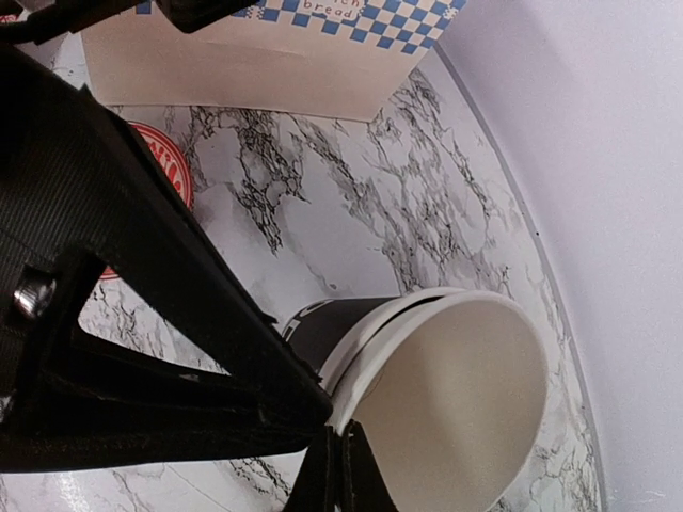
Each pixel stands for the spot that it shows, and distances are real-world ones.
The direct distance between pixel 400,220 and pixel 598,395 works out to 39.2 cm.
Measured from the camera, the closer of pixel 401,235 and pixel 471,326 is pixel 471,326.
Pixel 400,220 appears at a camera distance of 35.4 cm.
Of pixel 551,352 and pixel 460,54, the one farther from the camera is pixel 460,54.
